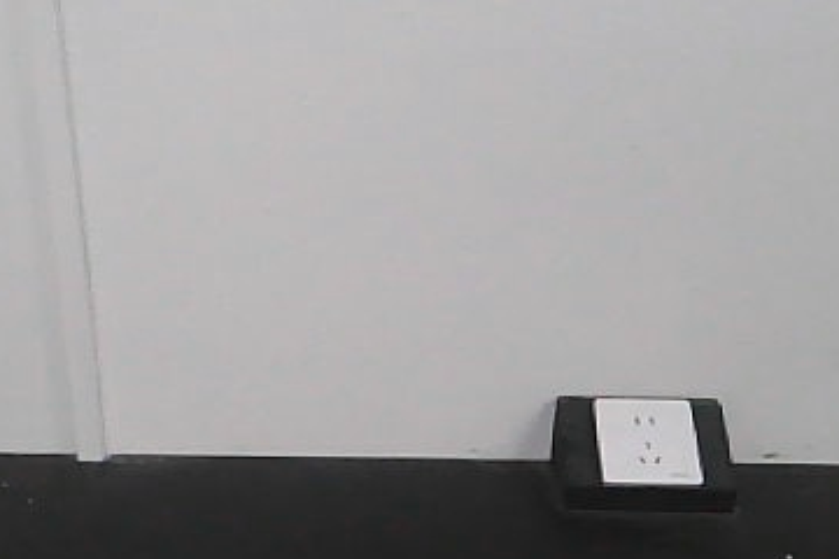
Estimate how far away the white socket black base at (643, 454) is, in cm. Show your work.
Physical size ≈ 10.4 cm
Edge pixels: (643, 397), (643, 511)
Apparent size = 511 − 397 = 114 px
Focal length ≈ 1150 px
Distance = focal length × physical size / apparent size = 1150 × 10.4 / 114 = 104.9 cm
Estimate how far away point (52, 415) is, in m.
1.078
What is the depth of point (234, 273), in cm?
101.4
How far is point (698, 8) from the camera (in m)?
0.917
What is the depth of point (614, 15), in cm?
91.5
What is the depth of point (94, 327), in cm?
102.9
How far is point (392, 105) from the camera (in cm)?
94.5
